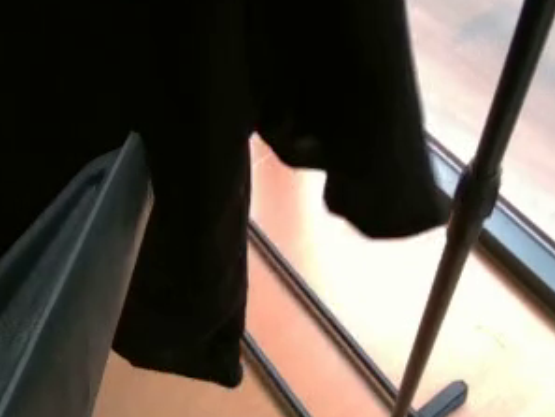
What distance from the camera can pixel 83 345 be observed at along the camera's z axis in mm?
116

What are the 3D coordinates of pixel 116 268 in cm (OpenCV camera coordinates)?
(-3.4, 1.3, 13.4)

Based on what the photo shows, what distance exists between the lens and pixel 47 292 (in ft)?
0.344

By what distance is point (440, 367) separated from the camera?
46.71 inches

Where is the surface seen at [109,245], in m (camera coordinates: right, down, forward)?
(-0.034, 0.008, 0.127)

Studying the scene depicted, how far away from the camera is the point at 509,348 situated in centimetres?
120.1

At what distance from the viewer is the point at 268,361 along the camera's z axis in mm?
1224

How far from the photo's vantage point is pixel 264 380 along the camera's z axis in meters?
1.203

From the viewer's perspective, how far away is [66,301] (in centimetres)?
10.8

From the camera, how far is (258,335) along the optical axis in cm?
127.0

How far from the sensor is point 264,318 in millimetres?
1295
